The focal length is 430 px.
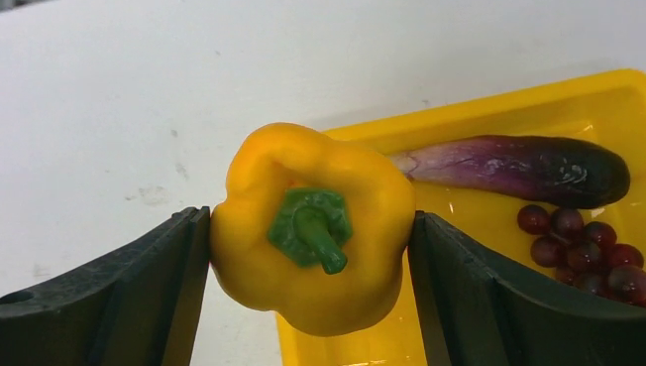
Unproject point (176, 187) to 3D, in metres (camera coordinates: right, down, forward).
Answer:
(-0.122, 0.004, 0.357)

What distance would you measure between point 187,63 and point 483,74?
245 millimetres

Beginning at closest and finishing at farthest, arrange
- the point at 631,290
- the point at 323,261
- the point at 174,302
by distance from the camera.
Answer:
the point at 174,302
the point at 323,261
the point at 631,290

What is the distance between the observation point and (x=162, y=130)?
36.5 cm

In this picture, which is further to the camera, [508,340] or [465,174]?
[465,174]

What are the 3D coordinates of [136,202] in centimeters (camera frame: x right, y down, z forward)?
(-15.8, 1.7, 36.1)

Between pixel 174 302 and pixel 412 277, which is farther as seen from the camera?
pixel 412 277

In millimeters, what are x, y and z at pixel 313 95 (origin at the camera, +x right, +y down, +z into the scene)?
(-8, -71, 346)

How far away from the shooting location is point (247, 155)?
152 millimetres

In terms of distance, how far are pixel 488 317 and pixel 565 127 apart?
25.3 centimetres

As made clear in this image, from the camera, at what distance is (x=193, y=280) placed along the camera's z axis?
12.6 cm

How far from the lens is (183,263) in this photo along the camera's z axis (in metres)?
0.117

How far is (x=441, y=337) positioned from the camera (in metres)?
0.112

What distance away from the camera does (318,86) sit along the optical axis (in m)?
0.346

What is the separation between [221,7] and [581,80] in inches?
11.26

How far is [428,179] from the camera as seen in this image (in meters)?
0.296

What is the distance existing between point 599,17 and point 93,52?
425 mm

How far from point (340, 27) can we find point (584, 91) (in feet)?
0.611

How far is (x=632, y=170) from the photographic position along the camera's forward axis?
267mm

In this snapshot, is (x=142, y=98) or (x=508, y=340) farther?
(x=142, y=98)

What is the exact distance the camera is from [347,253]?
0.144 metres

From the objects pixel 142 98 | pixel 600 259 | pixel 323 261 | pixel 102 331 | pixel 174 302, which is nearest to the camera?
pixel 102 331
